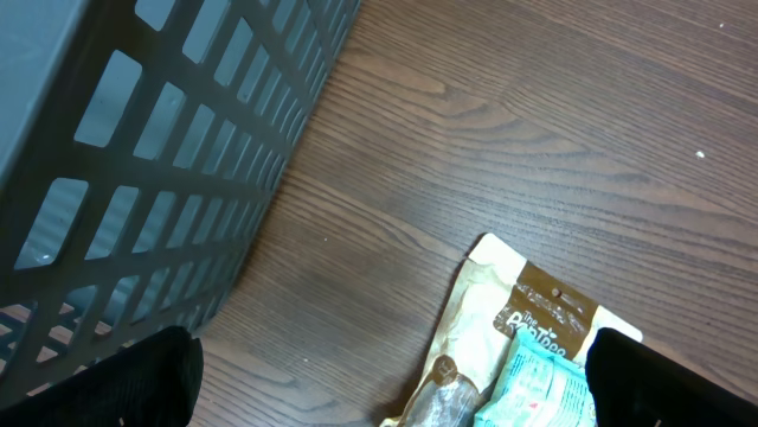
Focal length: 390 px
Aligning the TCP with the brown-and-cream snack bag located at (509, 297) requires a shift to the right.
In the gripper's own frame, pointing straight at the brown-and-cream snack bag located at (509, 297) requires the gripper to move down.
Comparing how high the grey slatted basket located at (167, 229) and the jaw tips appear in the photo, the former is higher.
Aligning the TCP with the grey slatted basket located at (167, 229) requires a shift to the left.
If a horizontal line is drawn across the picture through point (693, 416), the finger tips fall above it.
